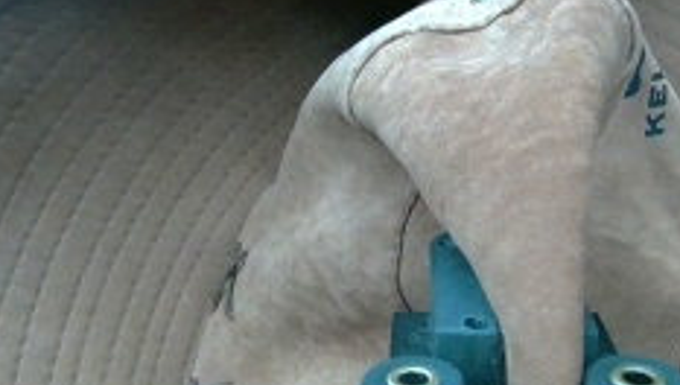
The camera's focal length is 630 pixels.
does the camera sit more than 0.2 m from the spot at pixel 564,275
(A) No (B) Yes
A
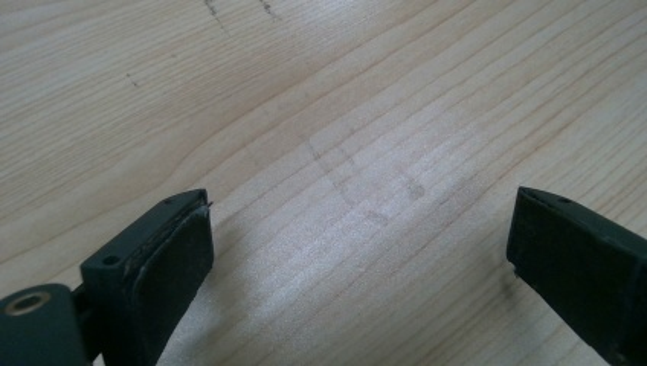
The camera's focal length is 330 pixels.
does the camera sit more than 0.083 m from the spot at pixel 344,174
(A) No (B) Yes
B
